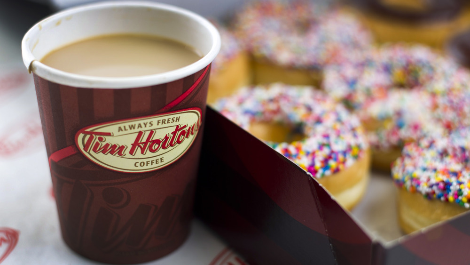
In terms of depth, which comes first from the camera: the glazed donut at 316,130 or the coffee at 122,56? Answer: the coffee
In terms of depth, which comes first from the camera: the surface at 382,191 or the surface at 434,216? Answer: the surface at 434,216
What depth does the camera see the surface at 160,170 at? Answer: 26.0cm
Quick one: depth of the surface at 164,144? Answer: 25.3cm
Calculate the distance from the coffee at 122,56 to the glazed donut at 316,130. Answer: 11.2cm
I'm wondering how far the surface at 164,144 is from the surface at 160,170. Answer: 1.4cm
